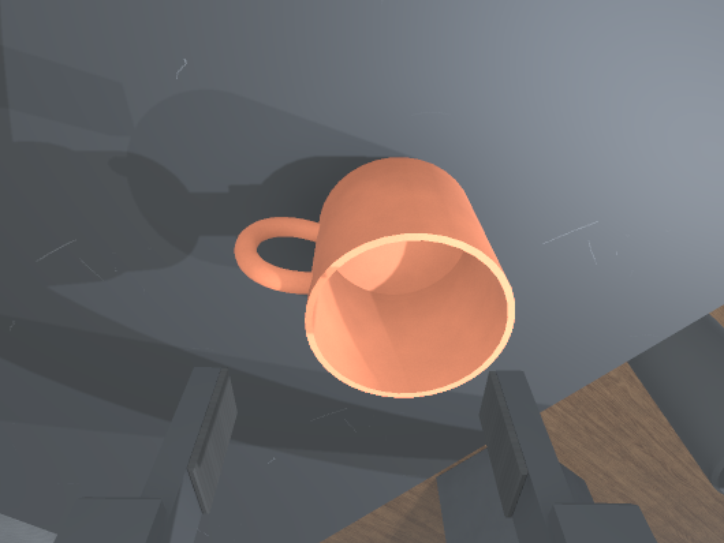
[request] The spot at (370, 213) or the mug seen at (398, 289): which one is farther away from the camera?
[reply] mug seen at (398, 289)
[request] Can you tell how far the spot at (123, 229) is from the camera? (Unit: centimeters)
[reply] 26.3
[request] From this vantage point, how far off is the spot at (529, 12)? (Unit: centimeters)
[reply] 20.8
